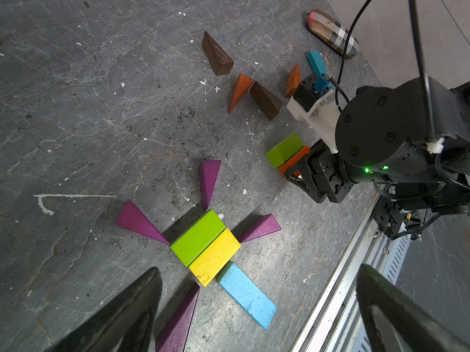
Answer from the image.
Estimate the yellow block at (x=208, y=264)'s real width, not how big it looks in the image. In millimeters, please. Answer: Around 29 mm across.
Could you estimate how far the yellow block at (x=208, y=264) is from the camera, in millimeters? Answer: 227 mm.
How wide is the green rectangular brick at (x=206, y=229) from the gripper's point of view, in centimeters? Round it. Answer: Roughly 3 cm.
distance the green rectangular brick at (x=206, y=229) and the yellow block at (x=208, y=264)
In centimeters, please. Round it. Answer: Looks like 4 cm.
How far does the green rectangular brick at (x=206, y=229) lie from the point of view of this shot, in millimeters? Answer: I'd say 235 mm.
